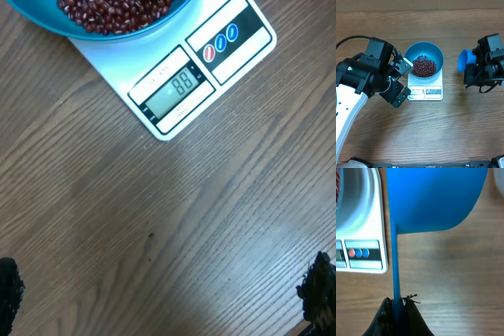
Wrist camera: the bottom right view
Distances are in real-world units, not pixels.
1. I'd like to know the distance between the spot at pixel column 493, row 221 and the spot at pixel column 495, row 286. A rough figure will do.
Straight line: 4 in.
2. In the actual world, the spot at pixel column 347, row 292 is how far from the spot at pixel column 464, row 298? A rough figure will do.
I get 9 in.
3. Looking at this photo, what's the depth of the spot at pixel column 493, row 221? A rough figure will do.
The depth is 9 in.
